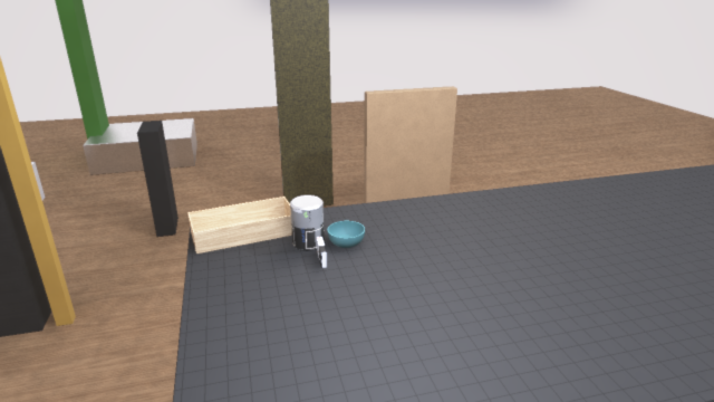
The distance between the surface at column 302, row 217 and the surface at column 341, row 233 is 14.2 centimeters.
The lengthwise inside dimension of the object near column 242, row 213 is 23.6 centimeters.
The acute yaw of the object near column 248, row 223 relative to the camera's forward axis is 67°.
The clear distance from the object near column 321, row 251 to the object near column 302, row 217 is 0.8 centimeters.
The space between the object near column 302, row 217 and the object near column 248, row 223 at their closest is 2.1 centimeters.
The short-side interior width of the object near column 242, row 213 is 11.1 centimeters.
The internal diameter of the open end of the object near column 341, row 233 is 8.4 centimeters.
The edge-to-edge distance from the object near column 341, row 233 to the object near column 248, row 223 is 8.1 centimeters.
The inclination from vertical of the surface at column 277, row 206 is 0°.
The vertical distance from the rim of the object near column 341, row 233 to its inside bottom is 3.1 centimeters.
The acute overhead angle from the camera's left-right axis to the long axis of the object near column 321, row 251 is 79°.
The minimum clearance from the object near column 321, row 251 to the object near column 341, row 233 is 2.8 centimeters.
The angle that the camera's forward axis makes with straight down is 66°.
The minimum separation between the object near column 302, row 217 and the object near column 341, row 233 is 0.9 centimeters.
